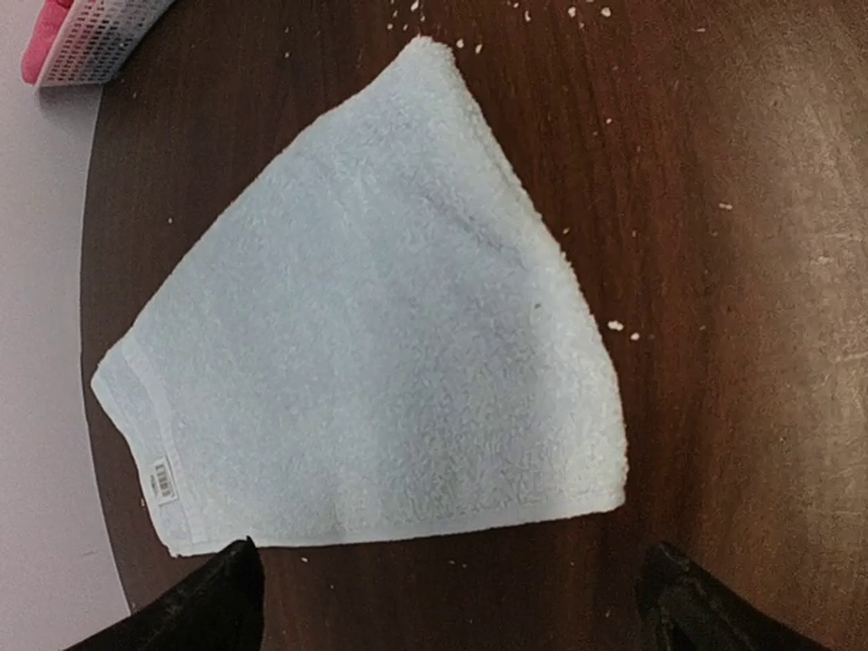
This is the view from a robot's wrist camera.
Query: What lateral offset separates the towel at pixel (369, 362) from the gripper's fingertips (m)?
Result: 0.031 to the left
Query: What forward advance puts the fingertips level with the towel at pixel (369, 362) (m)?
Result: 0.088
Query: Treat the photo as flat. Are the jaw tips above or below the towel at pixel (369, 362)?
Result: below
